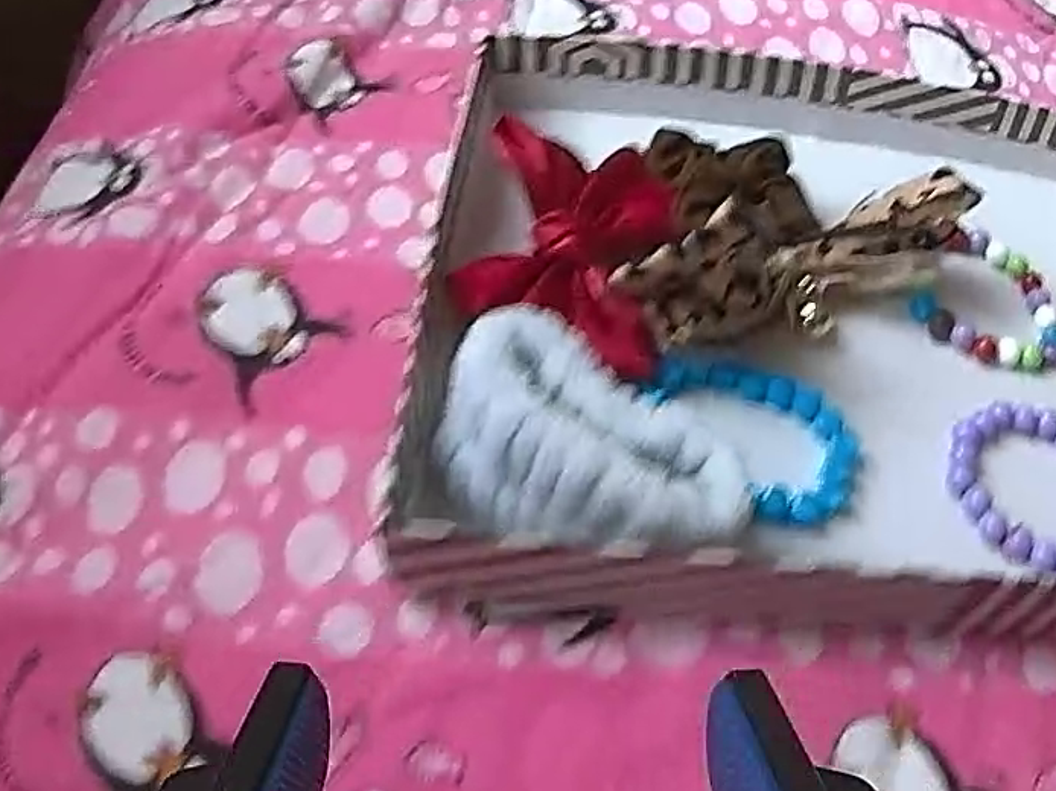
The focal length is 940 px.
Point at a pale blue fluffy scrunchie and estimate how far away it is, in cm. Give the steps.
Position in the image: (545, 446)
Endpoints: (451, 372), (685, 544)
Apparent size = sqrt((685 - 451)^2 + (544 - 372)^2) = 290 px
True size: about 6.9 cm
Depth = focal length * true size / apparent size = 940 * 6.9 / 290 = 22.4 cm
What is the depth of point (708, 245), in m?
0.234
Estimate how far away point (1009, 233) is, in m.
0.329
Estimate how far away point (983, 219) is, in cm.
33.3
